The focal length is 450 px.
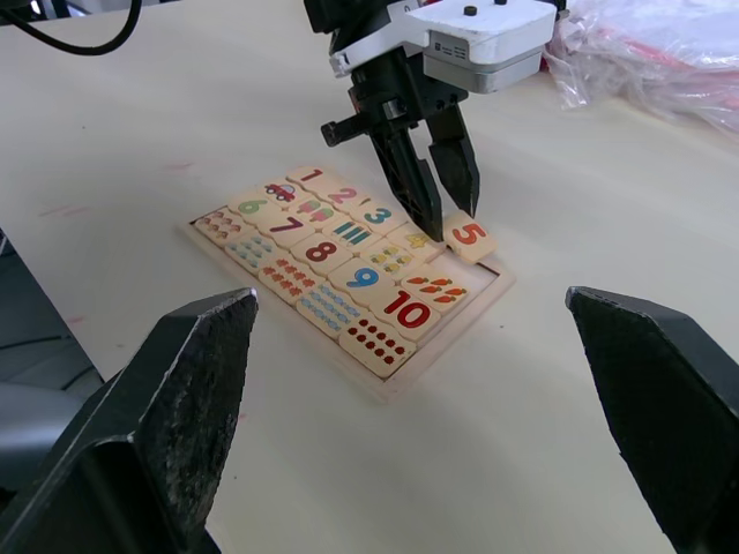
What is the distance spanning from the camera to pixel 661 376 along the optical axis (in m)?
0.070

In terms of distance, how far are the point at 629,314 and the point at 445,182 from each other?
0.227 m

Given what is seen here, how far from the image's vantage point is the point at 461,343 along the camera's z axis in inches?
9.91

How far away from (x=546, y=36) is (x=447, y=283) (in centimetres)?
14.5

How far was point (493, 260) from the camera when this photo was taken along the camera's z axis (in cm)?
30.5

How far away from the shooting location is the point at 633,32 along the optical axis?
1.570 ft

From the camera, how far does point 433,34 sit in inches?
7.46

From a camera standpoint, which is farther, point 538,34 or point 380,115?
point 380,115

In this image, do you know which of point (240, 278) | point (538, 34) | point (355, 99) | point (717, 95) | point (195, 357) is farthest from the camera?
point (717, 95)

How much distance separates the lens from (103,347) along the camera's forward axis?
0.791 feet

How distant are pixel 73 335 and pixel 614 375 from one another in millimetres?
268

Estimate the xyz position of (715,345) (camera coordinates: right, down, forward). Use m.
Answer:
(0.053, 0.011, 0.067)

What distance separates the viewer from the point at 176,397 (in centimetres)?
6.5

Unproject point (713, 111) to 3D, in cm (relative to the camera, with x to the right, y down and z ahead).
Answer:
(34.7, -16.4, 44.6)

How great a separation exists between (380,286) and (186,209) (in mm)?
163

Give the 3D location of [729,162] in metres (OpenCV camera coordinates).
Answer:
(0.344, -0.107, 0.423)

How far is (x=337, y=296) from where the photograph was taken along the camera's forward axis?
270 millimetres

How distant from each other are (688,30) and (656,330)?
1.822ft

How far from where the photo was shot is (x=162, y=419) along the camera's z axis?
0.200ft

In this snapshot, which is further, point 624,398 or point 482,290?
point 482,290

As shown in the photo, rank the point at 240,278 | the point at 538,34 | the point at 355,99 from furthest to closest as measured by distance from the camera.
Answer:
the point at 240,278
the point at 355,99
the point at 538,34

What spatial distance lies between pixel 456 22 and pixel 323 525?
0.211m

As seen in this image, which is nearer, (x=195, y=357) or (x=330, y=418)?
(x=195, y=357)
